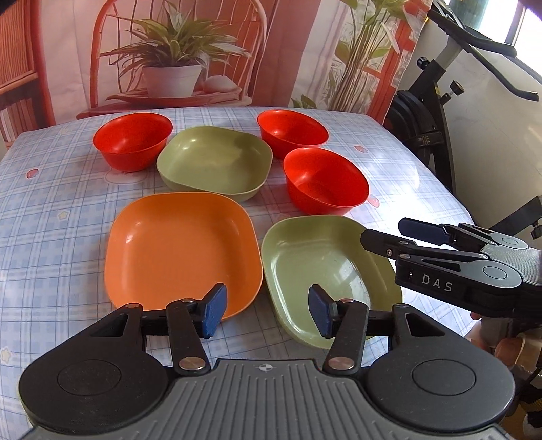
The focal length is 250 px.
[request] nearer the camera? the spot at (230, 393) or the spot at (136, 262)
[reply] spot at (230, 393)
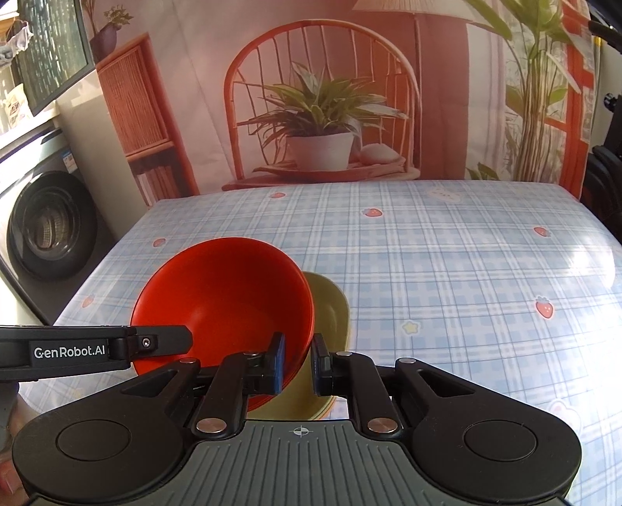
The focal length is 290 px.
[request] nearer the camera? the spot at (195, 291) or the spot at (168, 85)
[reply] spot at (195, 291)
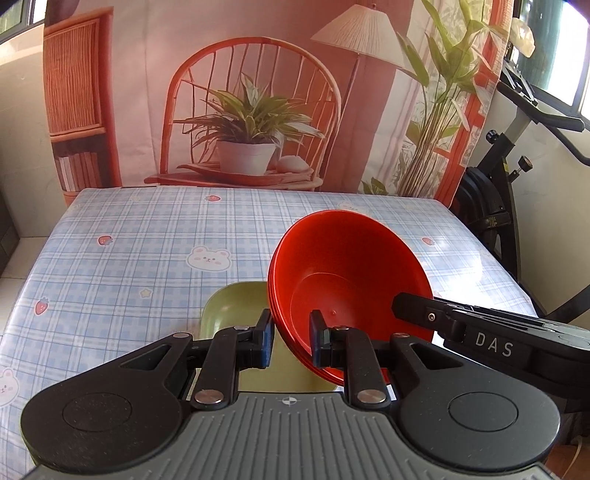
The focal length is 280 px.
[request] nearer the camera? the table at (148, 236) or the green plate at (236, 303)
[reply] green plate
